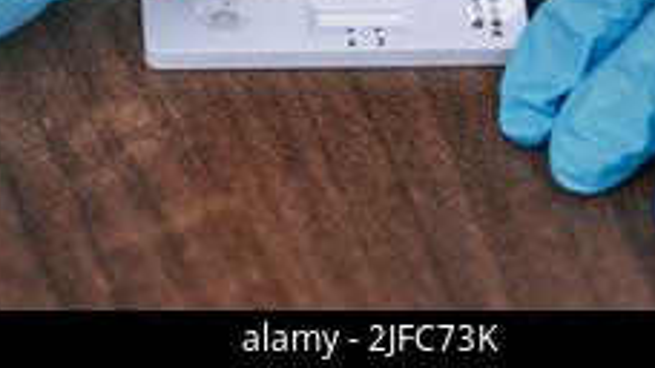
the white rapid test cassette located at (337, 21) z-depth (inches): 16.8
